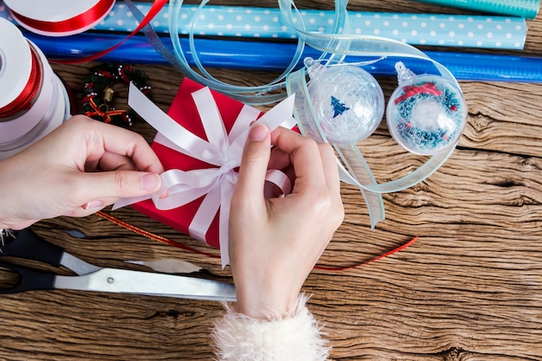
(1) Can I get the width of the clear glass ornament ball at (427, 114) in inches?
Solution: Approx. 2.8 in.
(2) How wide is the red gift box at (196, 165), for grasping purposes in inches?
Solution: Approx. 4.6 in.
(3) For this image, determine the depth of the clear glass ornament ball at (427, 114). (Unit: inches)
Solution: Approx. 26.4 in.
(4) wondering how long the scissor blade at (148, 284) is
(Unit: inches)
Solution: Approx. 6.0 in.
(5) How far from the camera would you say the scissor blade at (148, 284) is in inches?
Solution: Approx. 26.2 in.
